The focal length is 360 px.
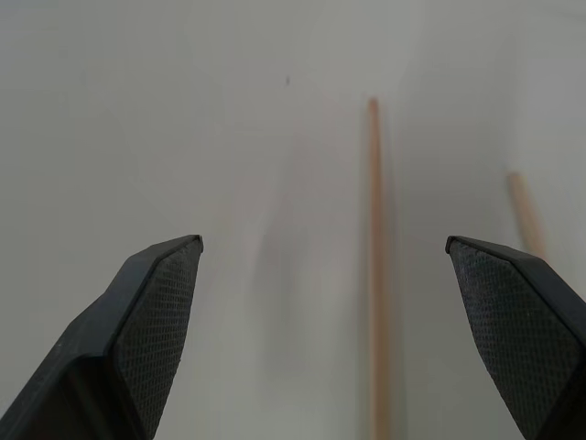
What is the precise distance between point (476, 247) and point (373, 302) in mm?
68

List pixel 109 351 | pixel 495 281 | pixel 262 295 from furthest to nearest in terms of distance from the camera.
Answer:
pixel 262 295 → pixel 495 281 → pixel 109 351

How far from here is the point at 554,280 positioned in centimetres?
6.9

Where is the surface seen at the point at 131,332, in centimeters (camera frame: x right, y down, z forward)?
(-2.8, 1.9, 6.1)

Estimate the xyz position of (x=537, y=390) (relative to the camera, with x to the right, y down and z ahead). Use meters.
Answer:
(0.045, 0.031, 0.065)

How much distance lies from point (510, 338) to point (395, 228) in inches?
3.65

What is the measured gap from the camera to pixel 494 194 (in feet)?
0.561

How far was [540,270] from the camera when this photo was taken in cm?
7.2

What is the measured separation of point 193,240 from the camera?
0.318 feet

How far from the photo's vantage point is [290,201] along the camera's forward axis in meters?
0.169

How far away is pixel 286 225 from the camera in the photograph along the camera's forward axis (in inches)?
6.49

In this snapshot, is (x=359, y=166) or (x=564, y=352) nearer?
(x=564, y=352)

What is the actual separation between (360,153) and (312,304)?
0.077m

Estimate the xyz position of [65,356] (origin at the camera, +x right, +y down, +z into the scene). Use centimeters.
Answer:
(-3.6, 2.1, 5.6)

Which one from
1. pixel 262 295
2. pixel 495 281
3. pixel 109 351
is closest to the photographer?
pixel 109 351

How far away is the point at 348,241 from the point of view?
0.532 feet

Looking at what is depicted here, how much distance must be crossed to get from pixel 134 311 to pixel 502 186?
0.172 meters

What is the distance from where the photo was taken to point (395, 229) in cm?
16.4

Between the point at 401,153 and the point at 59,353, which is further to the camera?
the point at 401,153

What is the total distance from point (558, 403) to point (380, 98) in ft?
0.526

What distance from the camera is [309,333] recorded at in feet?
0.483

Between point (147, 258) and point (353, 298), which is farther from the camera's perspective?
point (353, 298)
